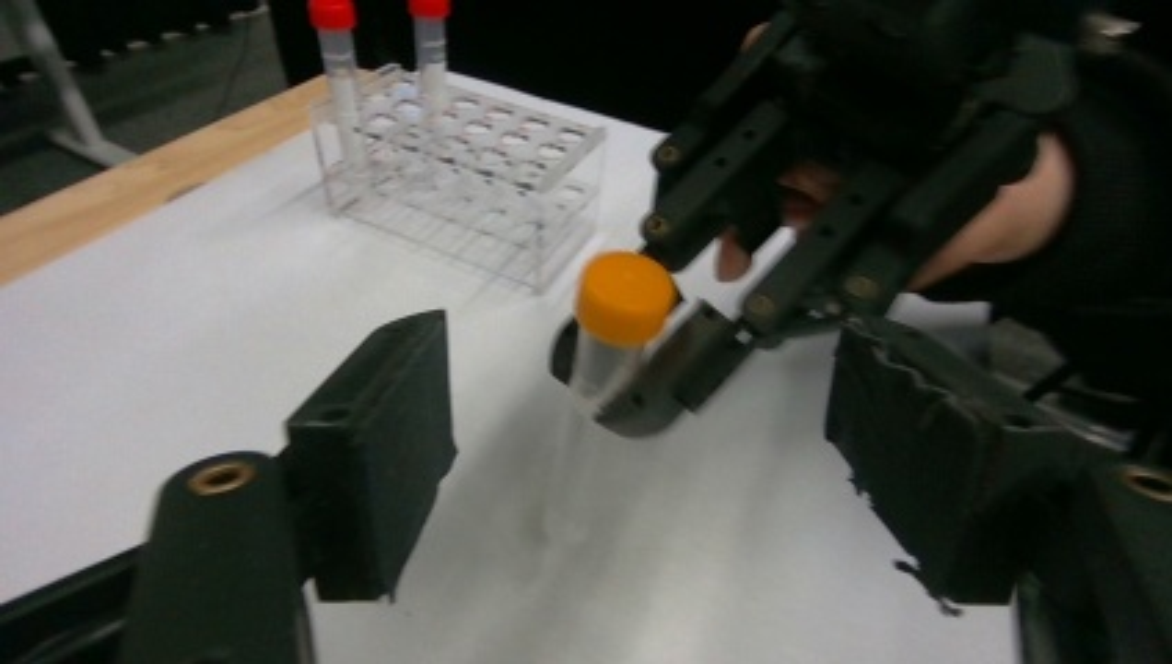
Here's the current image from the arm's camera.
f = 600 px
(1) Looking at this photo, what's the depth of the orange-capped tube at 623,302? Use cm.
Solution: Around 12.9 cm.
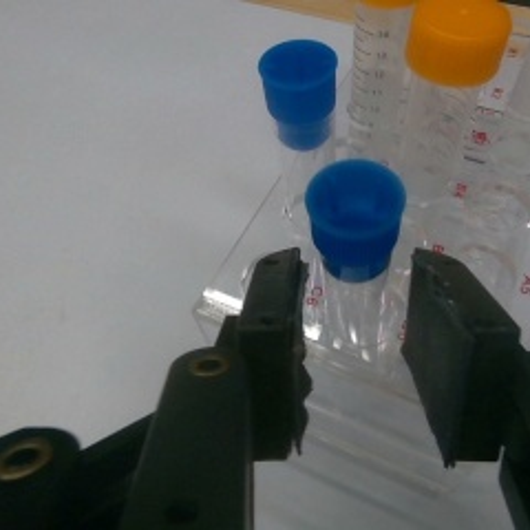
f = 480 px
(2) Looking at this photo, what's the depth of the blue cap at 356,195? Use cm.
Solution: Around 7.0 cm.
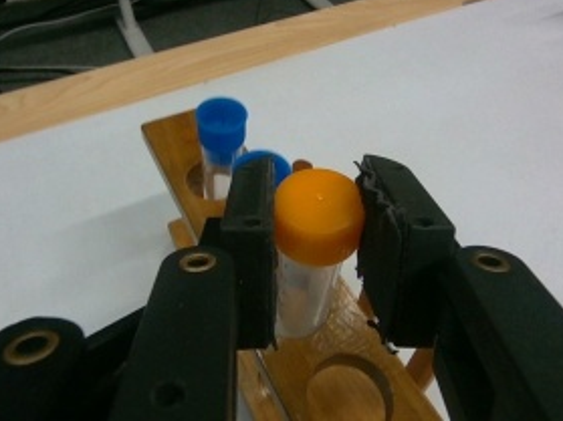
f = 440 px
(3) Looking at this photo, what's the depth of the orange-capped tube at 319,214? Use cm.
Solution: Around 9.4 cm.
